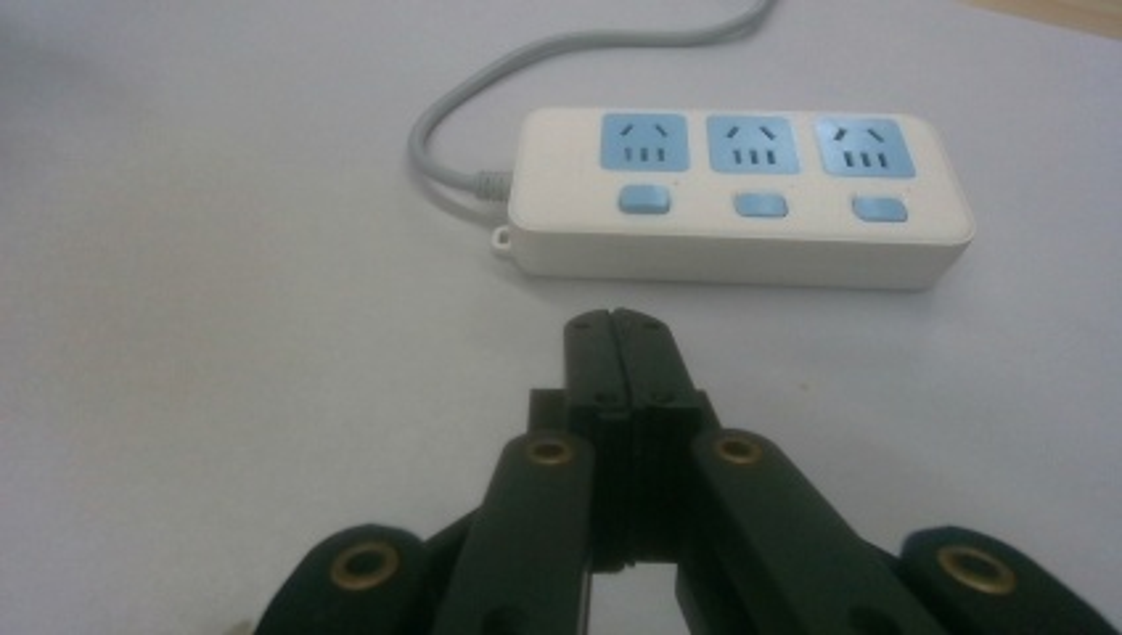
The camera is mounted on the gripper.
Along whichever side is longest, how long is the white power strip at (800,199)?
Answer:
0.164 m
